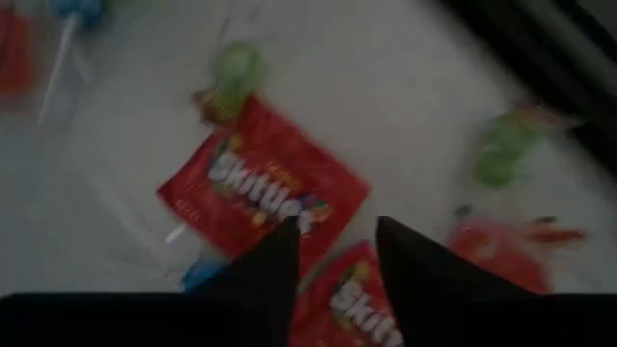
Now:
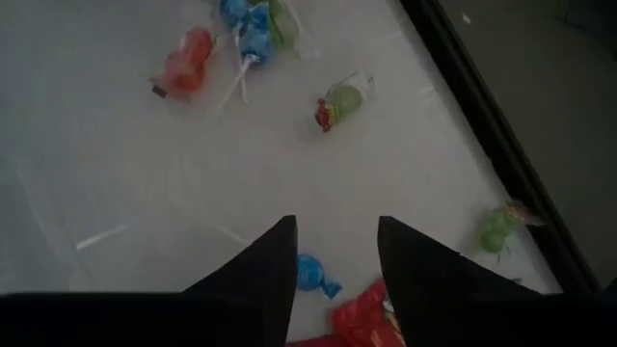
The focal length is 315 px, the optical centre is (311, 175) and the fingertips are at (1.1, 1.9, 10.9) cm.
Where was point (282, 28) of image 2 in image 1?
out of view
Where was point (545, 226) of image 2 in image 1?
[588, 125]
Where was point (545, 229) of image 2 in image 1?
[593, 129]
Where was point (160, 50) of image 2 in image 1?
out of view
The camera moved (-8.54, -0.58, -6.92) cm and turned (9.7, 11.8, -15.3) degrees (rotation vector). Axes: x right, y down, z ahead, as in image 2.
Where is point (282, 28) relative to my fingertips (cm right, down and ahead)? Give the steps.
Match in image 1: out of view, so can't triangulate
Depth by eye: about 22.6 cm
Right of the camera = (x - centre x) * depth / focal length = (282 - 311) * 22.6 / 315 = -2.1 cm
Down from the camera = (y - centre y) * depth / focal length = (28 - 175) * 22.6 / 315 = -10.5 cm
From the fingertips = (right, down, depth) - fingertips = (-2.1, -10.5, 22.6) - (1.1, 1.9, 10.9) = (-3.2, -12.4, 11.7) cm
Between the fingers? no
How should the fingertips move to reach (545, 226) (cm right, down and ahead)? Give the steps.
Match in image 1: (588, 125)
Lens distortion: small
With the camera's turn undone = (588, 125) rotated by (-9.7, -11.8, 15.3) degrees = (487, 238)
Parallax in x = 487 - 545 = -58 px
Pixels from centre = 487 - 311 = 176 px
Depth = (focal length * move right - pixels from centre * move ahead) / parallax = (315 * (-8.54) - 176 * (-6.92)) / (-58) = (-2690.1 - (-1217.92)) / (-58) = -1472.18 / (-58) = 25.4 cm
Right of the camera: about 19.2 cm
Down from the camera: about 4.2 cm
From the fingertips = (right, down, depth) - fingertips = (19.2, 4.2, 25.4) - (1.1, 1.9, 10.9) = (18.1, 2.3, 14.5) cm
Between the fingers? no
